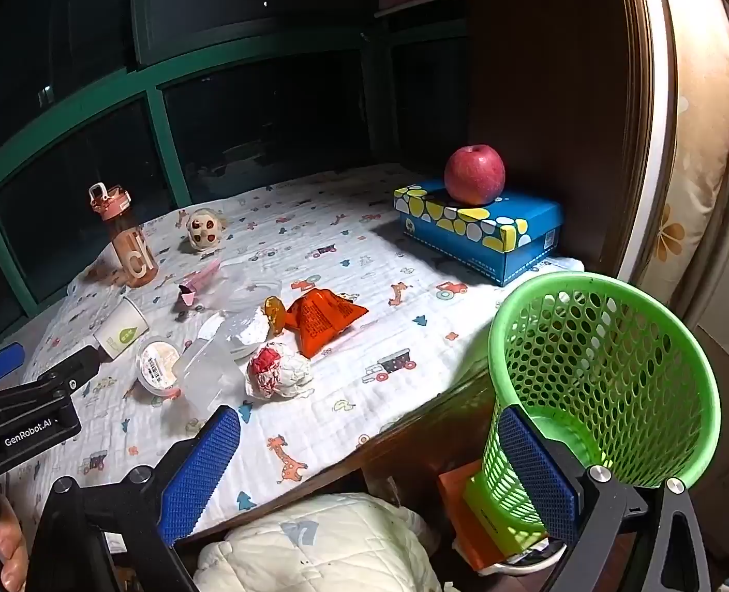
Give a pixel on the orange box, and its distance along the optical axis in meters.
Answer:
(463, 510), 0.398 meters

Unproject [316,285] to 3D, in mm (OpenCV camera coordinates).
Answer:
(-68, -15, 451)

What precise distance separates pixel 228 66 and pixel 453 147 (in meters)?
0.611

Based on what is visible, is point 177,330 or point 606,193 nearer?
point 606,193

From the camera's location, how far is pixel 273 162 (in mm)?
810

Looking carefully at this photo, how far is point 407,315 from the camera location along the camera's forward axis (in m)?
0.368

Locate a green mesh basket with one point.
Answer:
(605, 376)

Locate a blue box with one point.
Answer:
[486,236]

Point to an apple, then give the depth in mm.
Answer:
[474,175], 368 mm

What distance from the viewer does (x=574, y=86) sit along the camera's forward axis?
28.7cm

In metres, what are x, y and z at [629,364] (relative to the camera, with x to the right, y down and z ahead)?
(0.337, 0.080, 0.293)

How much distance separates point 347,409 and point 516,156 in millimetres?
449

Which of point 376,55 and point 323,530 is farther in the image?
point 376,55

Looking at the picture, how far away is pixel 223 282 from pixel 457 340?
37.8 cm

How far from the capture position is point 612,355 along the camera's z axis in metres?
0.316

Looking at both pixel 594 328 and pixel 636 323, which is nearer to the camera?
pixel 636 323

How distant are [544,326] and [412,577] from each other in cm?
33.2

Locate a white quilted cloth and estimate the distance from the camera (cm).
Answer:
(326, 562), 22.2 cm

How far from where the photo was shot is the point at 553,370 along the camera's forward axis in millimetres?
376

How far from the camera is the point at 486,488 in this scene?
33.6 cm

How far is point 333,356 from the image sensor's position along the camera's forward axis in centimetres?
32.9

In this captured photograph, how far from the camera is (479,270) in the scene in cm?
41.2
